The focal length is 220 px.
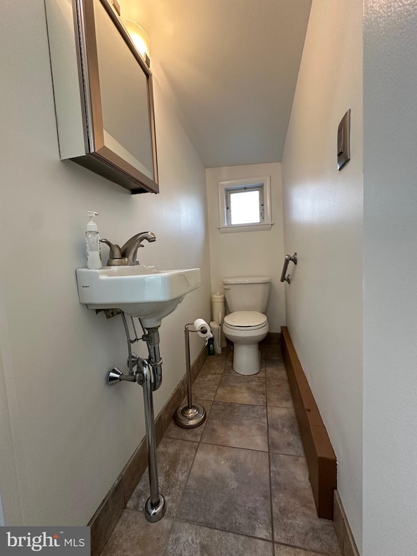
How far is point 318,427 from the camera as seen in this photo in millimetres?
904

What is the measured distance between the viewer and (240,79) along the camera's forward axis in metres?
1.26

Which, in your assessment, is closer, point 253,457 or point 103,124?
point 103,124

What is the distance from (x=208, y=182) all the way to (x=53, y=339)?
7.26 feet

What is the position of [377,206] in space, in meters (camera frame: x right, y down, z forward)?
(0.31, -0.13, 0.41)

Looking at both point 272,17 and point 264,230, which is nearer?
point 272,17

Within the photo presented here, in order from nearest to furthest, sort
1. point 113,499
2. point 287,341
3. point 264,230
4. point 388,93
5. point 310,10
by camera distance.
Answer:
point 388,93, point 113,499, point 310,10, point 287,341, point 264,230

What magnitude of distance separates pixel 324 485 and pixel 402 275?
2.85ft

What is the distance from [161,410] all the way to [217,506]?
1.57ft

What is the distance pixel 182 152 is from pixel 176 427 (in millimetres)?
1848

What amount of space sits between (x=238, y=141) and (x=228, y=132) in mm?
162

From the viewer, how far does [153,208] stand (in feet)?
3.92

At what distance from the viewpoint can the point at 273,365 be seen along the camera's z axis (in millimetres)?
1941

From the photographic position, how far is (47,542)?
54cm

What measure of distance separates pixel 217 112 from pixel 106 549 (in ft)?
7.32

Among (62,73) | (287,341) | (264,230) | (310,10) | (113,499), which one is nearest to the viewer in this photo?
(62,73)

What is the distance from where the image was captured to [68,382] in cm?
64

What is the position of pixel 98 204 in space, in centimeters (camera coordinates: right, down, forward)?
(-40, -26, 79)

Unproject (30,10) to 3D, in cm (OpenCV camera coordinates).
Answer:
(-45, -68, 56)

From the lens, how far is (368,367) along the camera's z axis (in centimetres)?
46

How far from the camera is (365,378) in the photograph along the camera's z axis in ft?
1.55

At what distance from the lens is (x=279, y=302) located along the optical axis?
7.75ft

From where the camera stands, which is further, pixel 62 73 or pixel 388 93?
pixel 62 73
